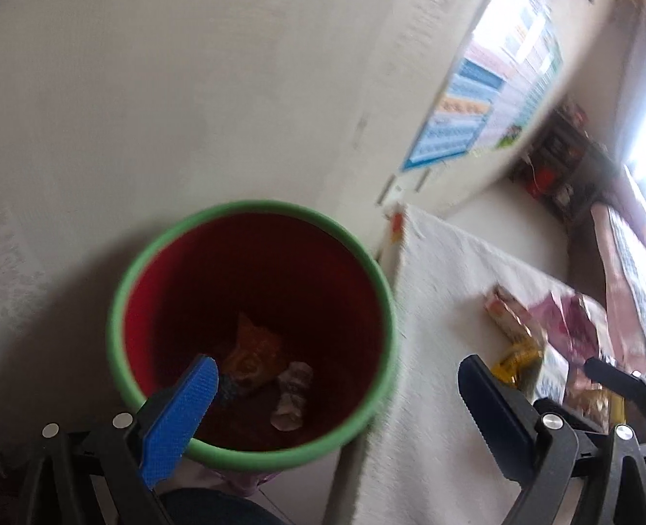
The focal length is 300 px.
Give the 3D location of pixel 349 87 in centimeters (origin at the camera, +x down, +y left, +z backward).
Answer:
(-21.7, -3.1, -32.3)

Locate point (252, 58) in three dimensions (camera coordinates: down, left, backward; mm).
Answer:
(-182, 65, -215)

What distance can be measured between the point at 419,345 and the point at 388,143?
35.9 cm

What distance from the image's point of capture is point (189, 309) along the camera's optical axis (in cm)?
32.9

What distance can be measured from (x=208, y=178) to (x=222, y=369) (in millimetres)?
250

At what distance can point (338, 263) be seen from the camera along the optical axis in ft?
0.98

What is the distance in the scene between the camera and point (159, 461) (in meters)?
0.06

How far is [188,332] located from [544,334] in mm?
455

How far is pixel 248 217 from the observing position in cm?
29.3

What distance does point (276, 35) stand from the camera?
20.8 centimetres

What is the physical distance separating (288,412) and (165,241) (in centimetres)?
26.3

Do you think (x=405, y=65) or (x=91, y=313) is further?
(x=405, y=65)

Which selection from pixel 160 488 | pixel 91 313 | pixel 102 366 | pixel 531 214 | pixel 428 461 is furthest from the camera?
pixel 531 214

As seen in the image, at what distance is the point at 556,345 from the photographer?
29.3 cm

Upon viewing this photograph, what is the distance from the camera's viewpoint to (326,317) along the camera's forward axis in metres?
0.35

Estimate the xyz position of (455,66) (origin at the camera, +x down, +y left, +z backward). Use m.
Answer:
(-0.358, -0.231, -0.416)

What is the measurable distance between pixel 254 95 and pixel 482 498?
0.44m

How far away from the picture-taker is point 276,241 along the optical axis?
0.32 meters

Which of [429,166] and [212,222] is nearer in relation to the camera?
[212,222]

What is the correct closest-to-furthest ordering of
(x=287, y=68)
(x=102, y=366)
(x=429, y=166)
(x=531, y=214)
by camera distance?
(x=287, y=68)
(x=102, y=366)
(x=429, y=166)
(x=531, y=214)

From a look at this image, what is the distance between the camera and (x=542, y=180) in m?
1.81

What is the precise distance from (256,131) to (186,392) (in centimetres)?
27.5

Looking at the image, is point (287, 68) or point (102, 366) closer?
point (287, 68)
